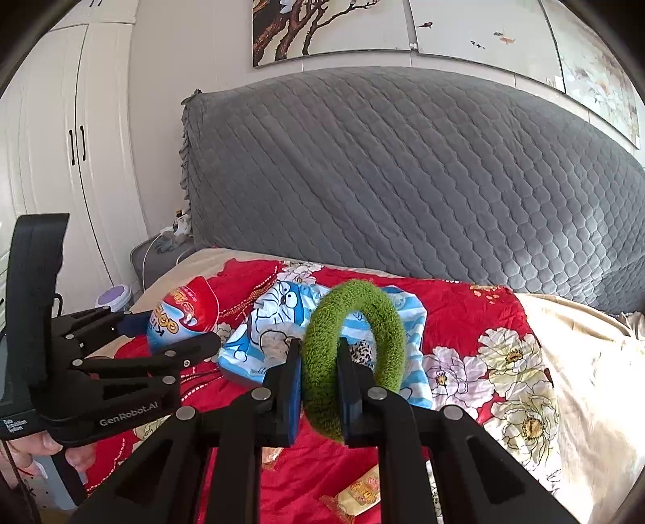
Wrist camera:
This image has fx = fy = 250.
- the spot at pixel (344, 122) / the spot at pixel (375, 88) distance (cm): 14
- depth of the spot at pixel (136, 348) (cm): 40
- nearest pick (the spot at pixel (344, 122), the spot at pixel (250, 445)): spot at pixel (250, 445)
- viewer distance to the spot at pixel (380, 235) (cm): 65
